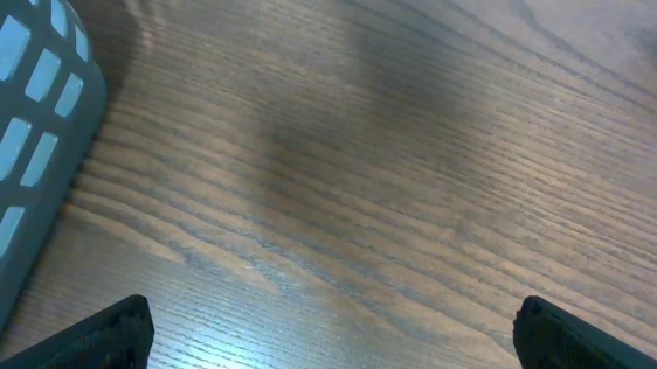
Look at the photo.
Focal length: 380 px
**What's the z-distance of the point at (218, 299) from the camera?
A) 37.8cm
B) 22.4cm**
B)

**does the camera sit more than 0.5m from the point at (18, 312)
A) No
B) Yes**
A)

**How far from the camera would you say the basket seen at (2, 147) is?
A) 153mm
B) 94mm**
A)

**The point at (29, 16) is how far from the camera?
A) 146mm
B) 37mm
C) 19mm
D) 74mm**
A)

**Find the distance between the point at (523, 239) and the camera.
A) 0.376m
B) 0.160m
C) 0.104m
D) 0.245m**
D)

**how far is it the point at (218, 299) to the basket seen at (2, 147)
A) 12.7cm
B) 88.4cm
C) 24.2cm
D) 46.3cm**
A)

